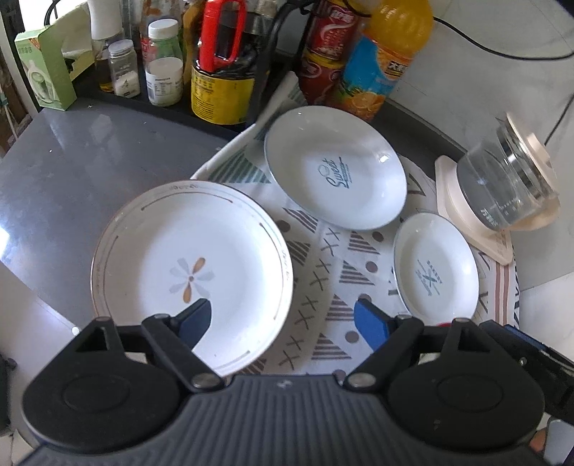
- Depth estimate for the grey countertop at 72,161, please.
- ~11.0 in
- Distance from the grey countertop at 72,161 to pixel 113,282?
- ~8.1 in
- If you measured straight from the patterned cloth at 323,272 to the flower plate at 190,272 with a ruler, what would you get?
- ~5.7 in
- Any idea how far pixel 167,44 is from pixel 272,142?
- ~7.7 in
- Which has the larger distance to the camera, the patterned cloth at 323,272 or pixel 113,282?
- the patterned cloth at 323,272
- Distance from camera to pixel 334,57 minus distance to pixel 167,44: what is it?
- ~2.9 in
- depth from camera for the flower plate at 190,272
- ~10.3 in
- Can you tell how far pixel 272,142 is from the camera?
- ~12.5 in
